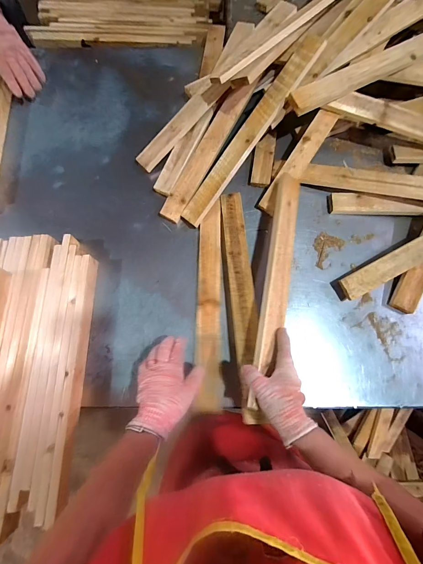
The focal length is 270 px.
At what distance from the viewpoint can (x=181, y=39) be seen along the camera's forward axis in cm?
84.7

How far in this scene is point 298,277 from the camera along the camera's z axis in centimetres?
63.3

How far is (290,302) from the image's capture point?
0.62 meters

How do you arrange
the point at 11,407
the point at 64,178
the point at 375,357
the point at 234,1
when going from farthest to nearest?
the point at 234,1 → the point at 64,178 → the point at 375,357 → the point at 11,407

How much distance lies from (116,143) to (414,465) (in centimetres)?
170.3

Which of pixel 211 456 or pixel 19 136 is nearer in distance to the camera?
pixel 211 456

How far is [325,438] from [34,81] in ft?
3.54

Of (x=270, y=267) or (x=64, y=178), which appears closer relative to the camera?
(x=270, y=267)

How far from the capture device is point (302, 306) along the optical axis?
0.62 metres

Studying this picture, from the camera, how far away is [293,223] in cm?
59.2

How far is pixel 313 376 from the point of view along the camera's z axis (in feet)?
1.96

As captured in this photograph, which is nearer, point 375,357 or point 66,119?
point 375,357

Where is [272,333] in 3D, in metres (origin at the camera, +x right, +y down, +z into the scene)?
(0.113, 0.097, 0.498)

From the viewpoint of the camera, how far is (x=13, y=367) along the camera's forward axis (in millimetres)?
535

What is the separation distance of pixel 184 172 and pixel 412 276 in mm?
587

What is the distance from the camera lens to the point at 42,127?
0.74 m

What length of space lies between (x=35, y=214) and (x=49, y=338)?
33.3 cm

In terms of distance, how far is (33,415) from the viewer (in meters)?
0.51

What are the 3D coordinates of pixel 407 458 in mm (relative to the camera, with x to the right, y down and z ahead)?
(855, 769, 1161)

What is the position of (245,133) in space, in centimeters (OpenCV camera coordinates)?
(8.1, -34.9, 62.6)

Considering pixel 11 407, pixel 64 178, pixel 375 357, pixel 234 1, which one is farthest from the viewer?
pixel 234 1

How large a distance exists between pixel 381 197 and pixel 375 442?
3.504 feet

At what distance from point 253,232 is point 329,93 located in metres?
0.35
